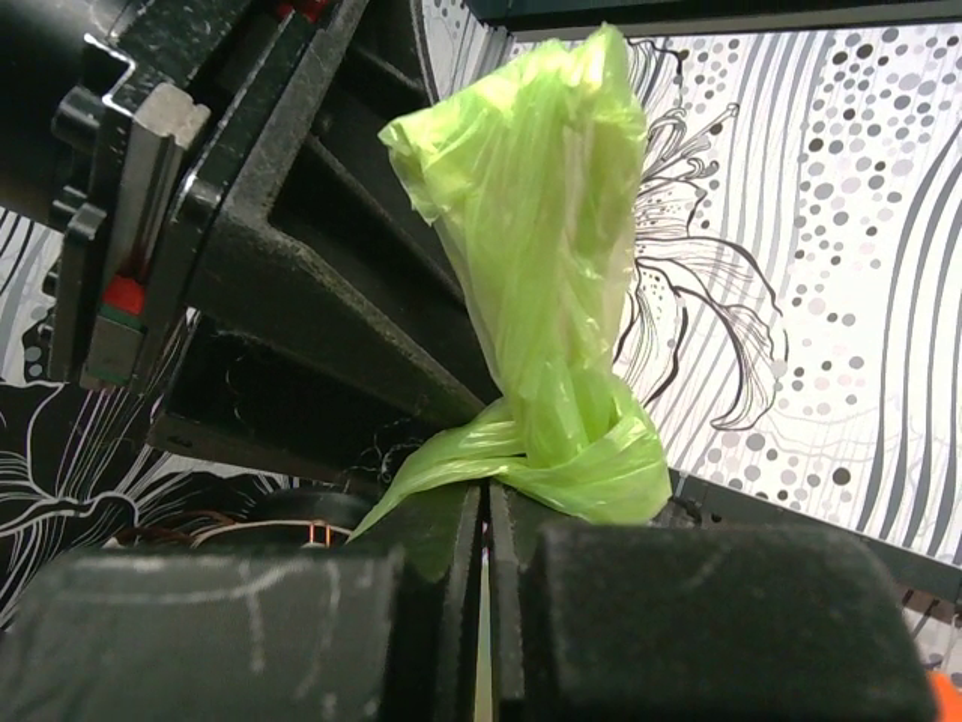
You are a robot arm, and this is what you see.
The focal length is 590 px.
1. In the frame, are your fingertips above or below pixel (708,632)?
The fingertips appear above pixel (708,632) in the frame.
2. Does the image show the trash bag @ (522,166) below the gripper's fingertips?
No.
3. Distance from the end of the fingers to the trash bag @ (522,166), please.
My estimate: 7.5 cm.
